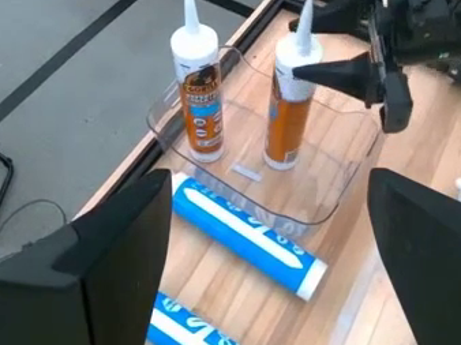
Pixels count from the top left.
### Where is the blue tube at 276,255 left-right relative to the gripper fingers, and how far (centimeters)? Reply in plain English.
3.8 cm right to line up with the blue tube at 276,255.

### How much approach distance remains between the fingertips and the blue tube at 276,255 (centimeters)? Reply in plain English.
The blue tube at 276,255 is 32.4 cm ahead.

### What's the tool-frame vertical offset between the gripper's line and the blue tube at 276,255 (centimeters)? Reply in plain English.
Roughly 26.9 cm down.

